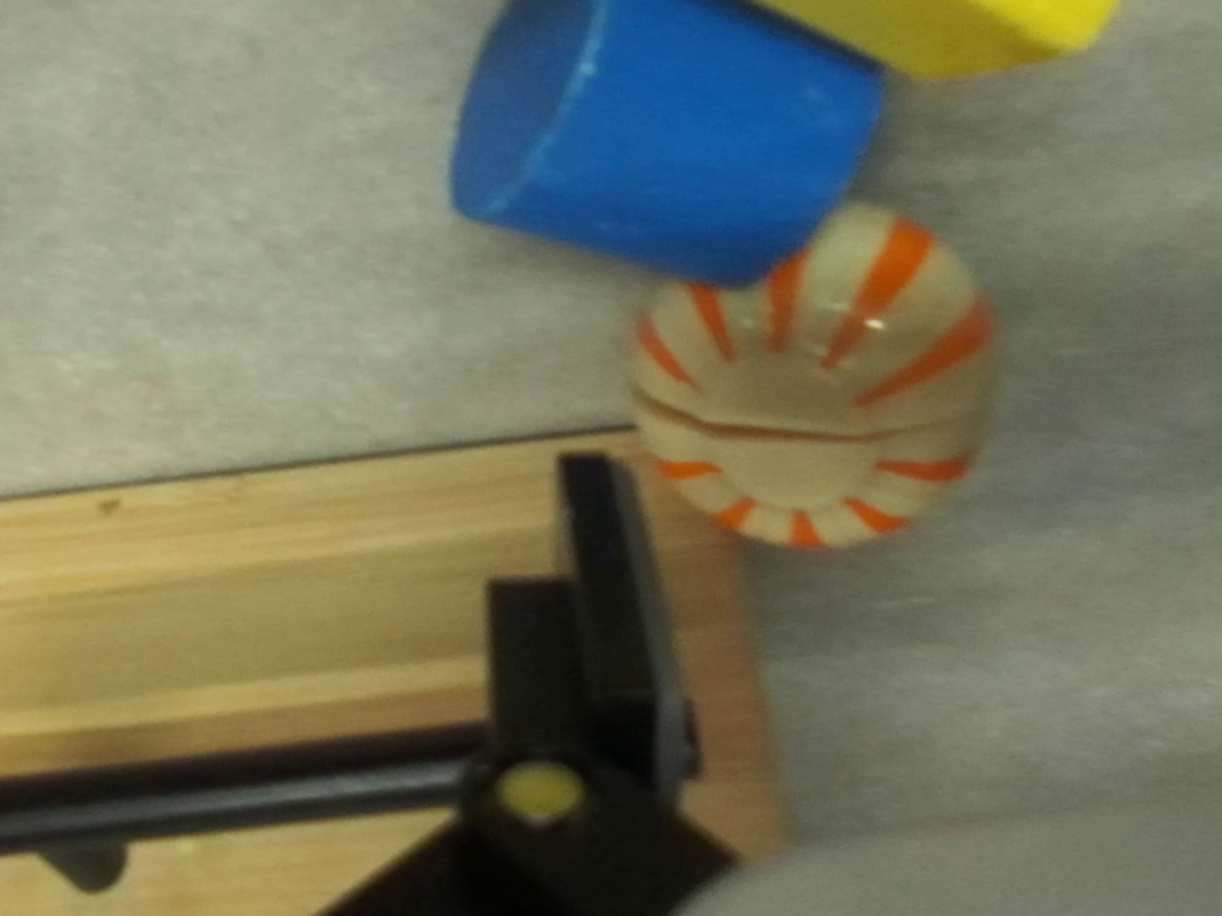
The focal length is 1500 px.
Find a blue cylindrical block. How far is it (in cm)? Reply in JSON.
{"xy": [671, 107], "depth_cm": 17.7}
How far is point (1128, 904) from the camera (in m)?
0.08
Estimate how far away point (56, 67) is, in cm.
20.3
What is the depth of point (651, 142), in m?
0.18
